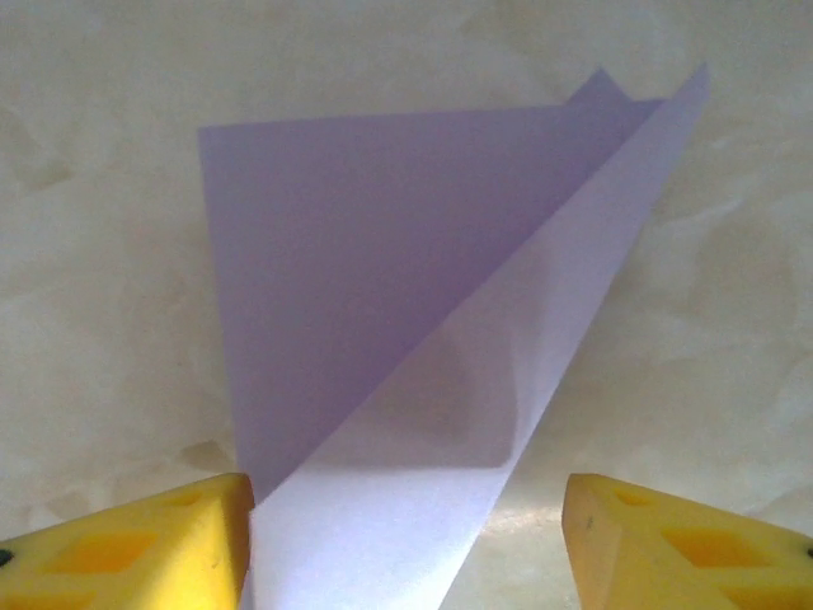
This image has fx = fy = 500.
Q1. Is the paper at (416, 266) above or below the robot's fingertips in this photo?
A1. above

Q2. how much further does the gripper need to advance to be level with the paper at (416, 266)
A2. around 1.2 inches

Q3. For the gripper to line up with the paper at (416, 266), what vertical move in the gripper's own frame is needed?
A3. 1.4 inches up

